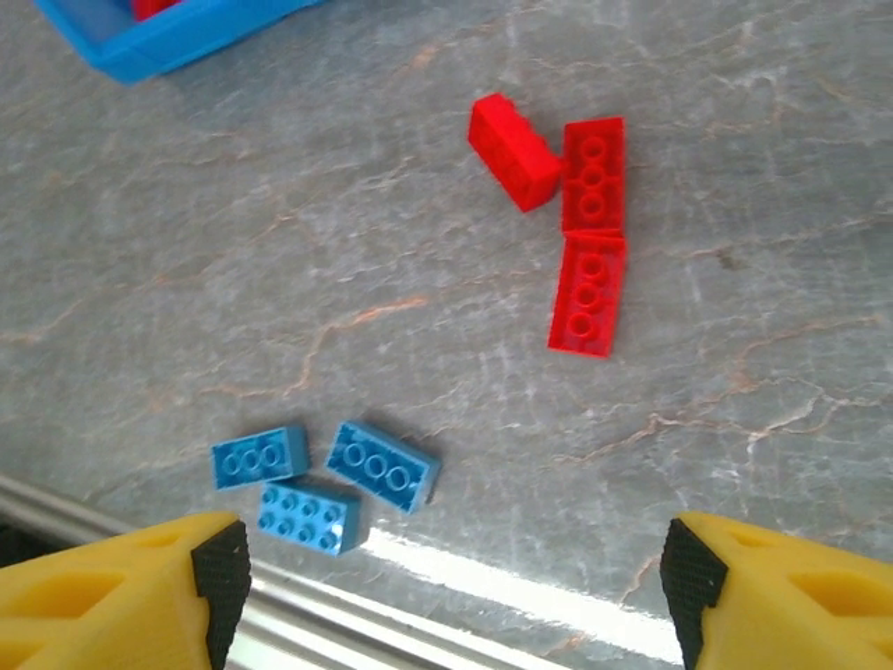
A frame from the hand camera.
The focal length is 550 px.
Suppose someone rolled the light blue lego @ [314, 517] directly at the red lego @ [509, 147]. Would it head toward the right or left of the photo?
Right.
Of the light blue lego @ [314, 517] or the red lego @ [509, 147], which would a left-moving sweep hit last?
The light blue lego.
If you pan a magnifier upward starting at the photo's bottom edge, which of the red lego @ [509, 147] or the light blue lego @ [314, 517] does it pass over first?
The light blue lego.
